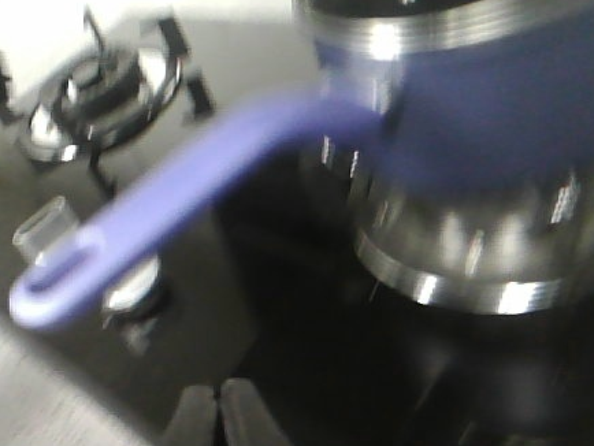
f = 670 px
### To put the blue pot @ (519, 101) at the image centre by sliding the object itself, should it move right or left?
left

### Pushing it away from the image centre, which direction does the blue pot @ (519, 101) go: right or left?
right

